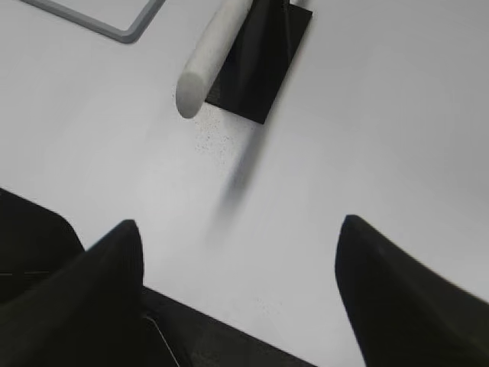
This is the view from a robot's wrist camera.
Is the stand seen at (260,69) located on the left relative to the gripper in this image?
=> No
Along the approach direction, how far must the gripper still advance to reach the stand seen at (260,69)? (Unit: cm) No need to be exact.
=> 30 centimetres
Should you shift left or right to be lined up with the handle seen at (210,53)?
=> Left
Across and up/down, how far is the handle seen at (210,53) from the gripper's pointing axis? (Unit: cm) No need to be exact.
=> Left: 2 centimetres, up: 4 centimetres
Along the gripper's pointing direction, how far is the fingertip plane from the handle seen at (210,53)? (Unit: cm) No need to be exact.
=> 14 centimetres
